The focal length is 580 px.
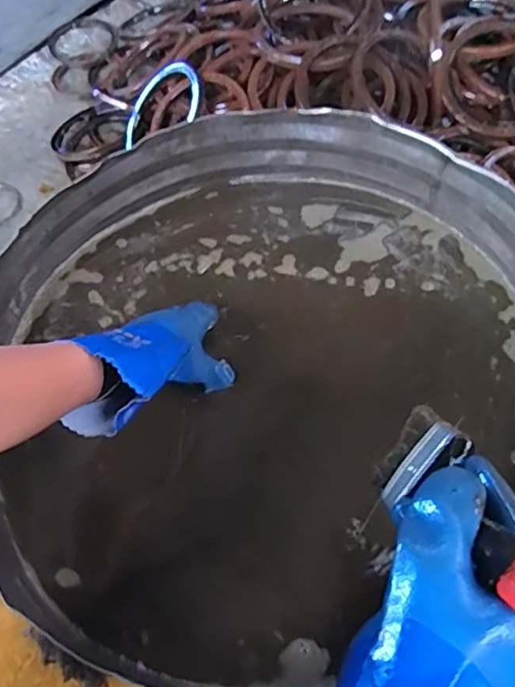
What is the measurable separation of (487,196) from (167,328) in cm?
35.2

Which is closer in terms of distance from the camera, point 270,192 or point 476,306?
point 476,306

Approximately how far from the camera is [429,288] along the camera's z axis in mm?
638

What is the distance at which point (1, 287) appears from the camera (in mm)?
565

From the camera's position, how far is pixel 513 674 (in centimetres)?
26.4

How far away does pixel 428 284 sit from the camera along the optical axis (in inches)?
25.20

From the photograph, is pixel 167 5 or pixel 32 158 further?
pixel 167 5

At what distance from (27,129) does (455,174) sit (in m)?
0.90

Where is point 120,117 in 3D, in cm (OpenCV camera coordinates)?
(-26.2, -43.2, 111.9)

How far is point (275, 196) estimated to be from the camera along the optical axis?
779 millimetres

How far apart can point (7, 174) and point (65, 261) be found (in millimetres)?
590

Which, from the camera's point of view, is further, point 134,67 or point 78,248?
point 134,67

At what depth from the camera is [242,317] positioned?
0.63 m

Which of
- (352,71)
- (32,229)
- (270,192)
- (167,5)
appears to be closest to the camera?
(32,229)

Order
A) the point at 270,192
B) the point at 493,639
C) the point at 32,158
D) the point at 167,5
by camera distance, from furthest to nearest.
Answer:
the point at 167,5
the point at 32,158
the point at 270,192
the point at 493,639

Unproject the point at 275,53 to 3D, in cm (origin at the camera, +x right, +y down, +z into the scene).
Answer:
(2.9, -47.7, 97.7)

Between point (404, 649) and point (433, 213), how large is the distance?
0.53 metres

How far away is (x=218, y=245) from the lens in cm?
65.8

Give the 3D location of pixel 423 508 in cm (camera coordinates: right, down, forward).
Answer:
(8.5, 8.5, 30.3)

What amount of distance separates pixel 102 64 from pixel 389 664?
1.29 metres

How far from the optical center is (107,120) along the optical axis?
44.03 inches

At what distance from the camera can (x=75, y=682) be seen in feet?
2.35

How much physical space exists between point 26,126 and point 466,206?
0.92 metres
